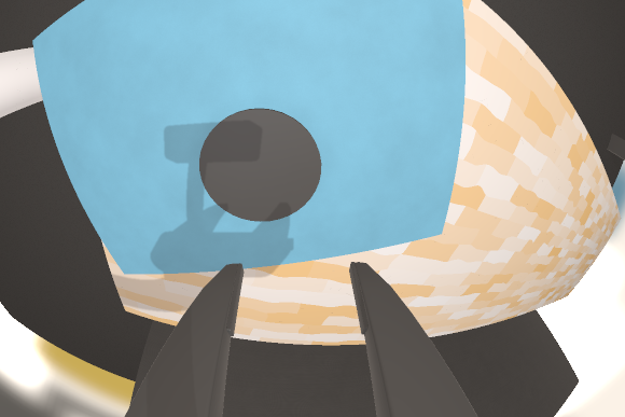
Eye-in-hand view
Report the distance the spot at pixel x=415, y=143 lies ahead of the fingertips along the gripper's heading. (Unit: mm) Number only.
126
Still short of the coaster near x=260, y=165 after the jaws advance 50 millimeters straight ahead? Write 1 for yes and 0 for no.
1
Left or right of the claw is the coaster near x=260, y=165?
left
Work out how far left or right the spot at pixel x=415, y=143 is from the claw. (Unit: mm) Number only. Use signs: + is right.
108
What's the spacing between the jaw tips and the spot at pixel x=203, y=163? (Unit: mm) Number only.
134
